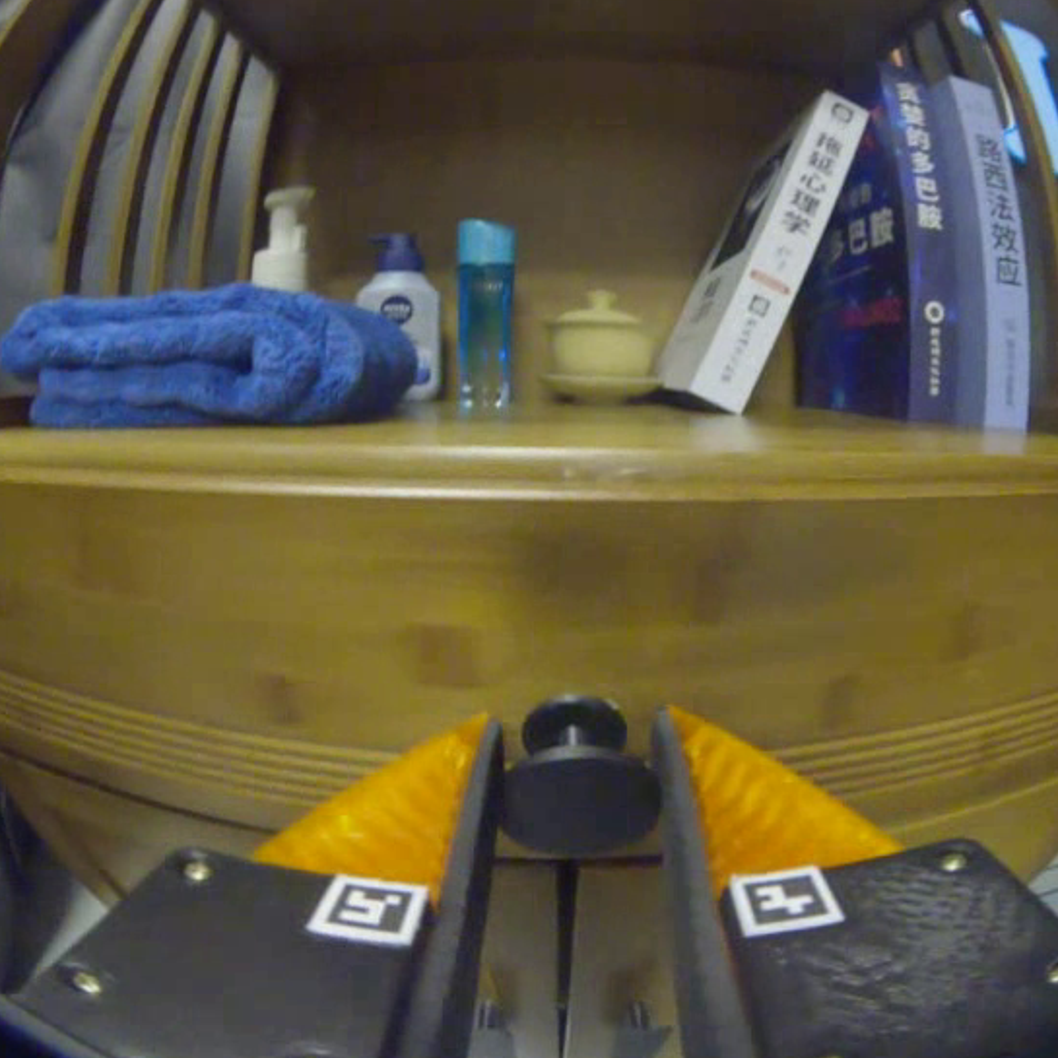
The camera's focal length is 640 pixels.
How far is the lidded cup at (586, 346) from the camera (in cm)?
41.9
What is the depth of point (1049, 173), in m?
0.244
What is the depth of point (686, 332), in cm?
42.6
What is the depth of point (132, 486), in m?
0.138
